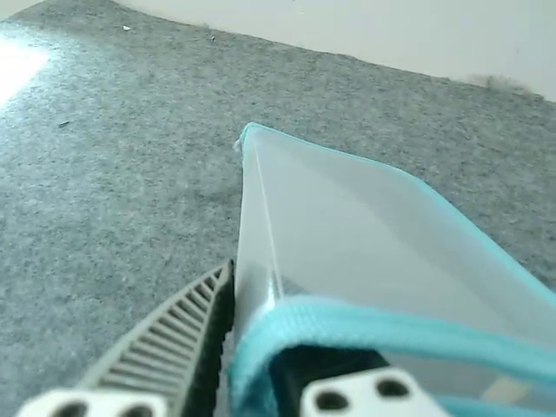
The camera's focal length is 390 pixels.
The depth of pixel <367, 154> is 32 cm.
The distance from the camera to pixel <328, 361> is 8 cm.
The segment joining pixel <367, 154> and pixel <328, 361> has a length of 26 cm.
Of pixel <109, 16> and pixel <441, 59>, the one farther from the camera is pixel <109, 16>.
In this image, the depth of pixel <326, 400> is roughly 7 cm.
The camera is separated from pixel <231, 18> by 44 cm.
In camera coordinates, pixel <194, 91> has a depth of 37 cm.
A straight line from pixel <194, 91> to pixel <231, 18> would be 13 cm long.
